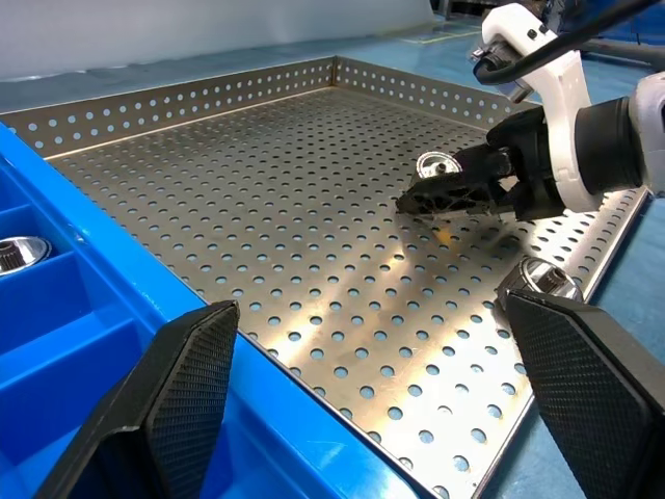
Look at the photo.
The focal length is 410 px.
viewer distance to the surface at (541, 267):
21.2cm
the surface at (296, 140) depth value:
40.0cm
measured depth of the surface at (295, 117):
45.0cm
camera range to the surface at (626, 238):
29.5cm
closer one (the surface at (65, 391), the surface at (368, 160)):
the surface at (65, 391)
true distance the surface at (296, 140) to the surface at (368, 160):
7.7cm
